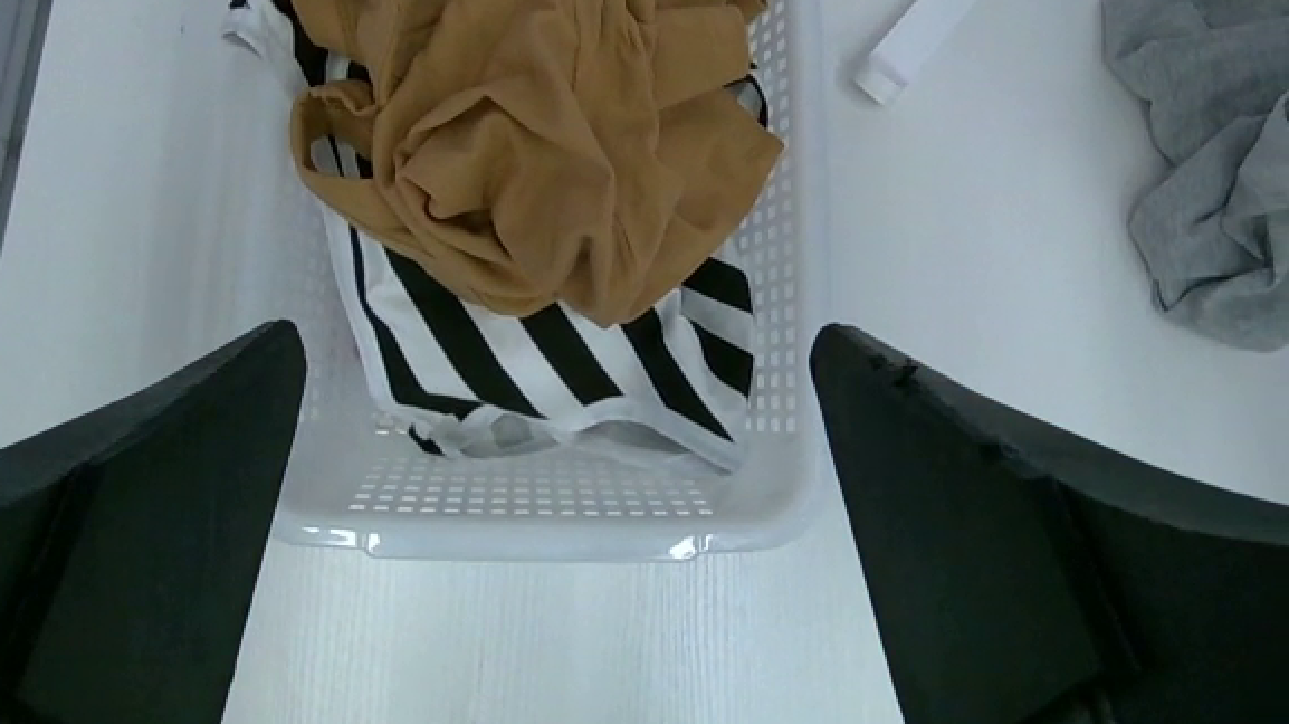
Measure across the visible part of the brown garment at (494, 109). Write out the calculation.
True size ≈ 20.9 cm
Endpoints: (294, 114), (738, 105)
Size in pixels = √((738 − 294)² + (114 − 105)²) = 444 px
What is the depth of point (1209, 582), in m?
0.06
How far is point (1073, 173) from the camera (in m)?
0.54
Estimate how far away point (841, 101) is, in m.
0.54
